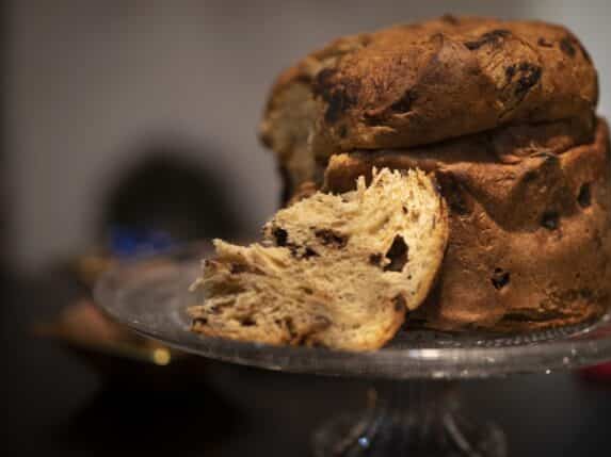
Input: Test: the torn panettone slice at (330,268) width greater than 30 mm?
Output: yes
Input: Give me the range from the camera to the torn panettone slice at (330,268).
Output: approx. 560 mm
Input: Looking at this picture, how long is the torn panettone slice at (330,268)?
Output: approx. 120 mm
